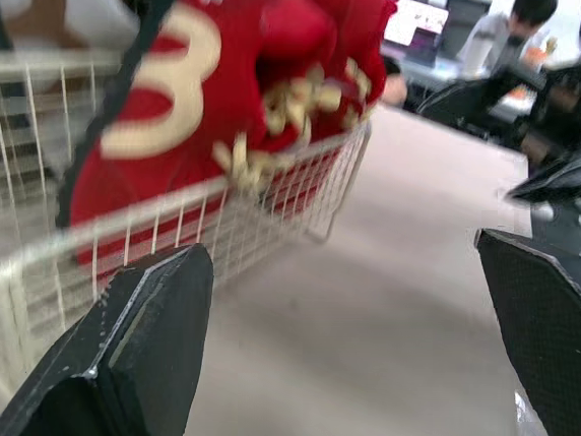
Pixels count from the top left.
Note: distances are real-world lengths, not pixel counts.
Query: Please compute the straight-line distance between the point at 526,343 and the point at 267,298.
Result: 0.194 m
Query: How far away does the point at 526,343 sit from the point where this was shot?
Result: 0.077 m
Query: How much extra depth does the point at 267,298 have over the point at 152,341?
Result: 0.196 m
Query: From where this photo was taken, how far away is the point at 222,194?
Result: 0.186 m
